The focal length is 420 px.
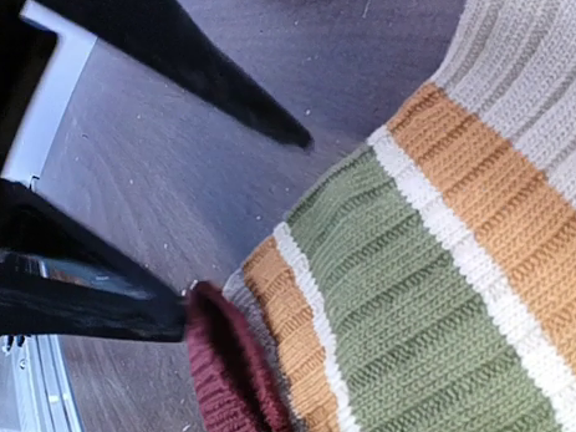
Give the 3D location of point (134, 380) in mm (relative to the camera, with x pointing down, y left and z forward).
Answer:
(71, 66, 165)

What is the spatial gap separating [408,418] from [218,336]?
0.183ft

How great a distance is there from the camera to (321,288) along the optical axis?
9.7cm

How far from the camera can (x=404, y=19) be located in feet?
0.360

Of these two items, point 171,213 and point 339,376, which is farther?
point 171,213

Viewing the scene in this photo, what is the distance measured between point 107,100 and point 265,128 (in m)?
0.306

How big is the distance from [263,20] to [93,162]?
7.82 inches

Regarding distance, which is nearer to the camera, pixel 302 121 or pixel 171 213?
pixel 302 121

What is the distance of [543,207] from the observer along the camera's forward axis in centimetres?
6.8

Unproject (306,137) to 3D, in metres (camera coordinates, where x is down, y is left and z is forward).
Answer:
(-0.017, -0.004, 0.088)

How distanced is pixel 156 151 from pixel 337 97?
0.123 meters

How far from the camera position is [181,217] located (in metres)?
0.171

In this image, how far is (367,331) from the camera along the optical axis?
0.085 meters

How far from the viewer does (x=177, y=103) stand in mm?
209

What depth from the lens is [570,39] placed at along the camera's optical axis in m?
0.066

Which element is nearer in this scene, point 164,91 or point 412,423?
point 412,423

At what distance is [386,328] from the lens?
0.082 meters

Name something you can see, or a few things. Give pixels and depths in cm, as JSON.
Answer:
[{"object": "dark red cuff", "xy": [227, 369], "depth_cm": 10.4}]
